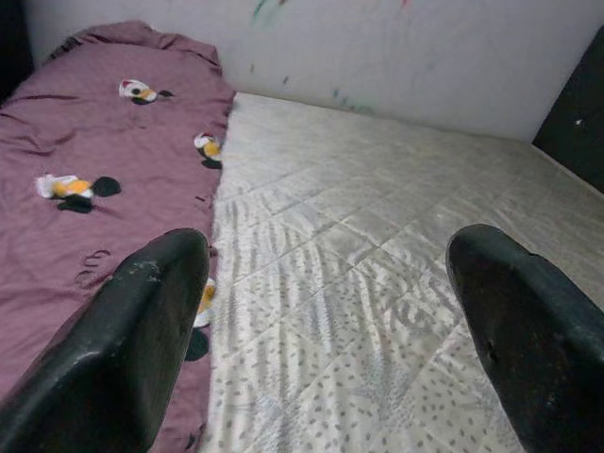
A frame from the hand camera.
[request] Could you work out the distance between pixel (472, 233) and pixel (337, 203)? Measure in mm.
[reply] I get 761 millimeters.
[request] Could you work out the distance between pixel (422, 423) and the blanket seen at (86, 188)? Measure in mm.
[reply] I get 643 millimeters.
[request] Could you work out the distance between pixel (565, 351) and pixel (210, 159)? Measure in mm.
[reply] I get 844 millimeters.
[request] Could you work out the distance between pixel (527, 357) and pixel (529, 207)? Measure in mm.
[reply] I get 1164 millimeters.
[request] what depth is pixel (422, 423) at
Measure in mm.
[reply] Somewhere near 468 millimeters.
